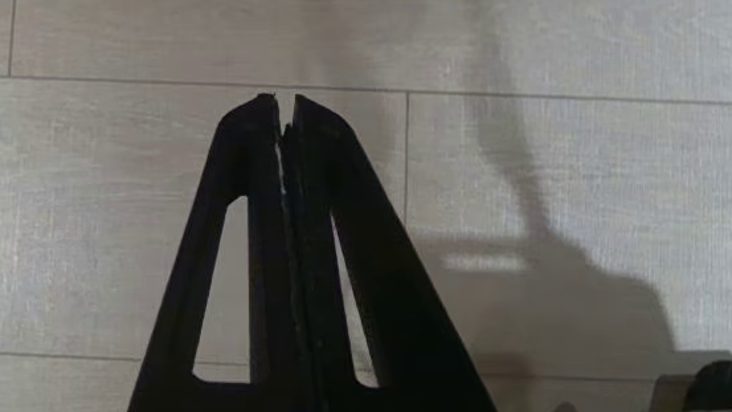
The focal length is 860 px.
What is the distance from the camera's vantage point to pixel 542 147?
0.64 meters

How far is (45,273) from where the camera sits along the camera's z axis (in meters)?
0.58

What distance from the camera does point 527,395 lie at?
62.9 cm

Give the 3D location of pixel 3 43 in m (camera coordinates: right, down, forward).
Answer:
(-0.262, -0.118, 0.586)

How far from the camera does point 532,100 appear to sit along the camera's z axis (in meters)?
0.64

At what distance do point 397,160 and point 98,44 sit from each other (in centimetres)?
23.0

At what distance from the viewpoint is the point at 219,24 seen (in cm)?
61.1

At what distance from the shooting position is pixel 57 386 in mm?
578

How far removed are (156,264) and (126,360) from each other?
7.0 centimetres

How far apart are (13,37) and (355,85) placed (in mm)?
250

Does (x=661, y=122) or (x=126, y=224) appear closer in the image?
(x=126, y=224)

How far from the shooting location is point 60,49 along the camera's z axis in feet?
1.94

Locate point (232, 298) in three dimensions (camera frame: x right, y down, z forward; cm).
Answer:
(-9.4, 6.3, 59.4)

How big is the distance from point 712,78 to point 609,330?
194 mm

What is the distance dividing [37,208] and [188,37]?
164 millimetres

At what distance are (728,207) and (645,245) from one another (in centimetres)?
6.5

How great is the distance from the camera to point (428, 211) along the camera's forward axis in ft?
2.05

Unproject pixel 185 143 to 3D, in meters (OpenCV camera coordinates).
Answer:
(-0.128, -0.045, 0.601)

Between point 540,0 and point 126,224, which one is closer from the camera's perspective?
point 126,224

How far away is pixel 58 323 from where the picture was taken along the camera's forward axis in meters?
0.58
